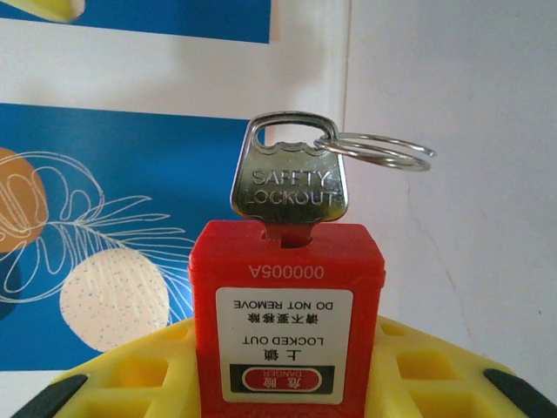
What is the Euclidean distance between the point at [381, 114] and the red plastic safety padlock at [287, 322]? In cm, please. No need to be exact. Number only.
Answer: 38
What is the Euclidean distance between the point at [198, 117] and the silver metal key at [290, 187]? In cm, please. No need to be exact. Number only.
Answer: 51
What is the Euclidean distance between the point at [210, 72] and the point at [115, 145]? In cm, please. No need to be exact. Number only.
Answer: 19
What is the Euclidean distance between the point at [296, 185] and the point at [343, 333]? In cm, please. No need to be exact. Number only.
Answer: 3
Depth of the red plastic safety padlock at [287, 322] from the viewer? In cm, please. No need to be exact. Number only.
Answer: 7
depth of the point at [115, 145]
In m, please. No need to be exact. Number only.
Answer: 0.54
